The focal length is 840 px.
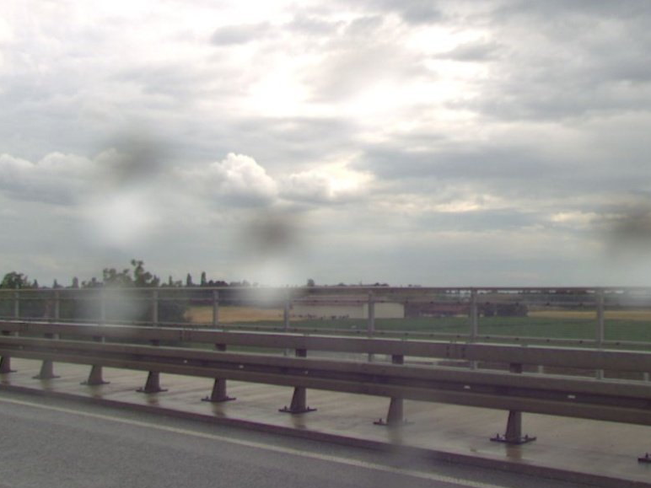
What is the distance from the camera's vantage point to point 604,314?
10100 mm

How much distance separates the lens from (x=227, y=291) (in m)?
14.8

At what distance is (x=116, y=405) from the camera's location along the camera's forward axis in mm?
9937

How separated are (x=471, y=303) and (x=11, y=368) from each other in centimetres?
777

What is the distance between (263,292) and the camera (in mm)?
14186

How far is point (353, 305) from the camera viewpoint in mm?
12957

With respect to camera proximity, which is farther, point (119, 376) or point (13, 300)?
point (13, 300)

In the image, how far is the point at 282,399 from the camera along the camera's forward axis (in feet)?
33.5

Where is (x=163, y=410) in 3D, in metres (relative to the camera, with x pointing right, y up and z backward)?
(-1.83, -1.83, -9.46)

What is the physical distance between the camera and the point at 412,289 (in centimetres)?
1202

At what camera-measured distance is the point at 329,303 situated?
43.1ft

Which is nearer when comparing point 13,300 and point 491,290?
point 491,290

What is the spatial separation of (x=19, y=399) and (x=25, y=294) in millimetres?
9343

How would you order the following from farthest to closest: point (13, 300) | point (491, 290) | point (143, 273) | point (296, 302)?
point (143, 273) > point (13, 300) > point (296, 302) > point (491, 290)

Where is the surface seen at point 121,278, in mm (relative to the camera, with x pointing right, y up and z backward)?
(-15907, -2646, -65694)

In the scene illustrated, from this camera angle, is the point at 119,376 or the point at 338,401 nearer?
the point at 338,401

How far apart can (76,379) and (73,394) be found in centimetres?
168

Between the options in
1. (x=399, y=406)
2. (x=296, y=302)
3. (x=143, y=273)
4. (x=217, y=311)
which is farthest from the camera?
(x=143, y=273)

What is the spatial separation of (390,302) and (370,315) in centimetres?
38

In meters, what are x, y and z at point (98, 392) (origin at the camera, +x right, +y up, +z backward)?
(-2.96, -1.89, -10.97)

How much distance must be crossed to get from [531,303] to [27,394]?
269 inches

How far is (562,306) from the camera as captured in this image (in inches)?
415

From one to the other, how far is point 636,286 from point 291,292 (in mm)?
5731
